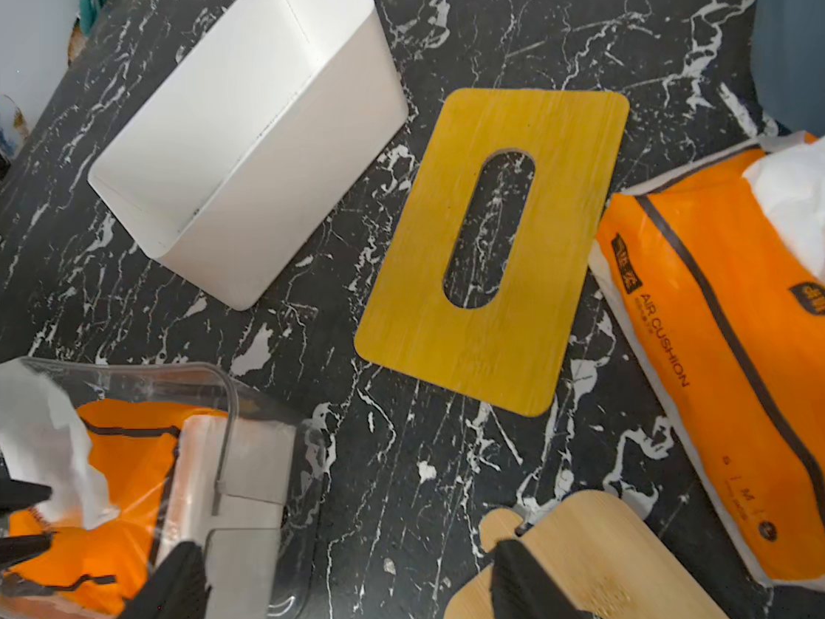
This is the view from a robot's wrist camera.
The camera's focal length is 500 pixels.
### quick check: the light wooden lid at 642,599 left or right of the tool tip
Right.

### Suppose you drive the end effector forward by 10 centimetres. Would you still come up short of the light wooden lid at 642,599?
no

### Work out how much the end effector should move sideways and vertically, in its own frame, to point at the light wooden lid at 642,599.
13.1 centimetres to the right; 13.1 centimetres down.

